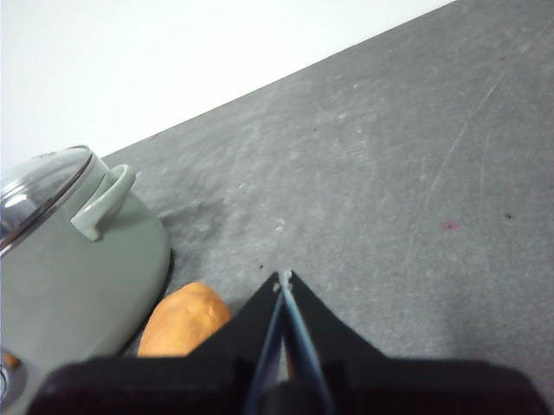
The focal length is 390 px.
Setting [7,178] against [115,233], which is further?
[7,178]

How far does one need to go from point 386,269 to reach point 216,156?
39.6 centimetres

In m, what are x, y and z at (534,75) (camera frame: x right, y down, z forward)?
(0.240, -0.126, 0.375)

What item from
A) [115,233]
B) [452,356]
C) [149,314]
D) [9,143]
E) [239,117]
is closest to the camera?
[452,356]

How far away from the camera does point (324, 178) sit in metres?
0.412

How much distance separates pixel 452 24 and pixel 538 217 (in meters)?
0.427

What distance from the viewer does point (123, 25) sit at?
762 millimetres

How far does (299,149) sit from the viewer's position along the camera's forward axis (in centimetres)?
49.3

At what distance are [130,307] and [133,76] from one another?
64.4 centimetres

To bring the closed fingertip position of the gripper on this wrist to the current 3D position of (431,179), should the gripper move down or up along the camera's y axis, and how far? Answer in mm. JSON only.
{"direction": "up", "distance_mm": 49}

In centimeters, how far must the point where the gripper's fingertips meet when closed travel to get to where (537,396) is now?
8.7

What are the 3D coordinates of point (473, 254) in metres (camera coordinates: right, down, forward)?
(0.123, 0.031, 0.255)

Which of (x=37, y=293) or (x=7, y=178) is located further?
(x=7, y=178)

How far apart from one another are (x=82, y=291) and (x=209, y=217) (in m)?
0.186

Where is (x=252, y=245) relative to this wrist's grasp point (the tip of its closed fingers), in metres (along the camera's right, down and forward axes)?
(-0.031, 0.013, 0.246)

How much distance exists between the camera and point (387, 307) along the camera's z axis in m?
0.255

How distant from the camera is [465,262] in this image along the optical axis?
0.253 metres

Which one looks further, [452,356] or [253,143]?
[253,143]

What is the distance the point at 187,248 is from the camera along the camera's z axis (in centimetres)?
43.5

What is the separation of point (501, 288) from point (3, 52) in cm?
101.5

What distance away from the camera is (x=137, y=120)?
2.952 ft

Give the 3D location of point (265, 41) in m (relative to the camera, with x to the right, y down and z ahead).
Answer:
(-0.035, -0.314, 0.745)

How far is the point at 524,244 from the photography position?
243 mm

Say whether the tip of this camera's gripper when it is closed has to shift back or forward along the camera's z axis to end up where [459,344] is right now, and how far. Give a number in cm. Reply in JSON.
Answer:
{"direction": "forward", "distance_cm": 8.2}

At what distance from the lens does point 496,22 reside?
1.665 ft

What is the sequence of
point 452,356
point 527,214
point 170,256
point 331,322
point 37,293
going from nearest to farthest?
point 331,322 < point 452,356 < point 527,214 < point 37,293 < point 170,256

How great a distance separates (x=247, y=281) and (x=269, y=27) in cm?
55.4
